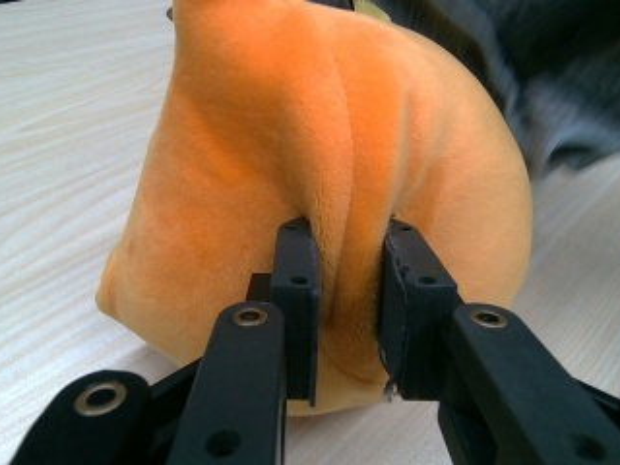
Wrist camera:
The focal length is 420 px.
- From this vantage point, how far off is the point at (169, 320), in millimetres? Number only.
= 113
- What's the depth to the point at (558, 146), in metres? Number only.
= 0.172
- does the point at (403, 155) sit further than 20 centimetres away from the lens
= no
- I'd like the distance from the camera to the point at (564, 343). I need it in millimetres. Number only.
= 190
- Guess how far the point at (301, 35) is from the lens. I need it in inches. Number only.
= 3.8
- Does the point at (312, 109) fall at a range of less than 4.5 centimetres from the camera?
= no
